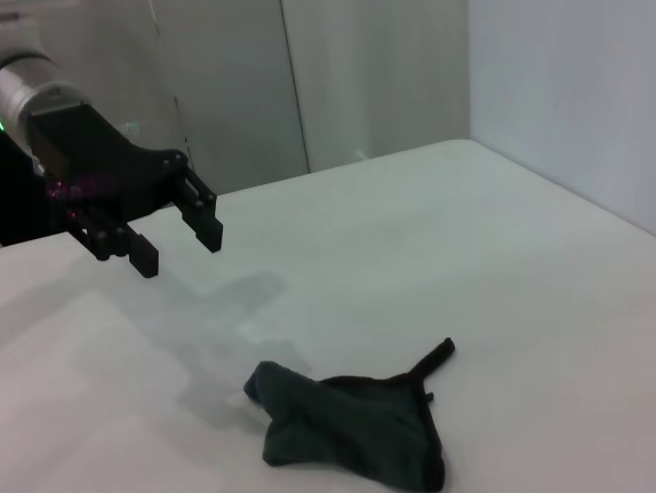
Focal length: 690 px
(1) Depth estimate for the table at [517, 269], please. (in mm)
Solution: 591 millimetres from the camera.
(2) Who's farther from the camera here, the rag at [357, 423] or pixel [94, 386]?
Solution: Pixel [94, 386], it's more distant.
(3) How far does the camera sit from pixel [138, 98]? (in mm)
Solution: It's 1776 millimetres away.
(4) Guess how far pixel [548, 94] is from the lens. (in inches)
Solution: Looks like 27.6 inches.
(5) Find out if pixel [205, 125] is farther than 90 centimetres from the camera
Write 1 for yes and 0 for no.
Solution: 1
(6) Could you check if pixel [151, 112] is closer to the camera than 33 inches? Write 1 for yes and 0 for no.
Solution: 0
